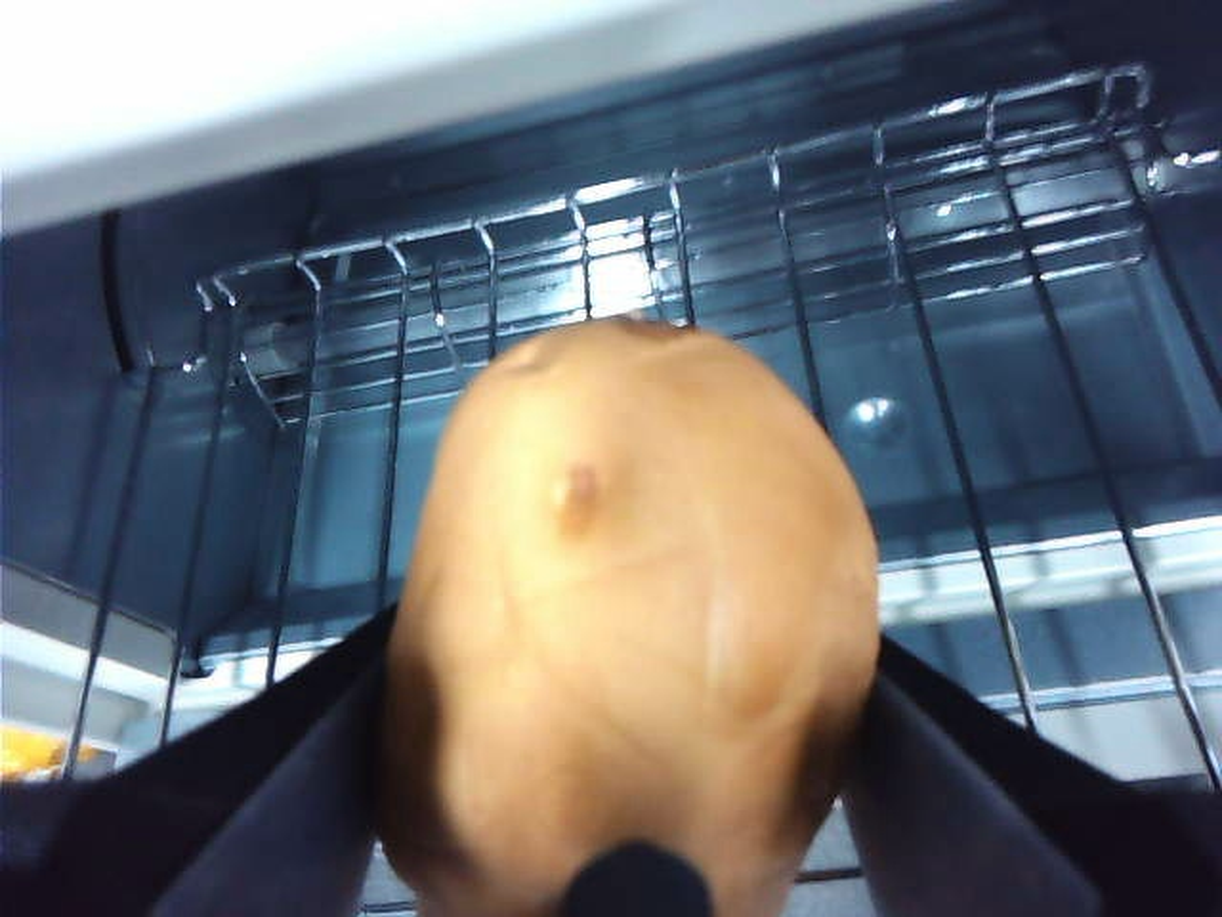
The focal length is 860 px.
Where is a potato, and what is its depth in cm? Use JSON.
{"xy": [634, 640], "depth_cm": 8.1}
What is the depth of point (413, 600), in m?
0.098
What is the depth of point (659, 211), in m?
0.258
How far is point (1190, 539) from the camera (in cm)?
18.5
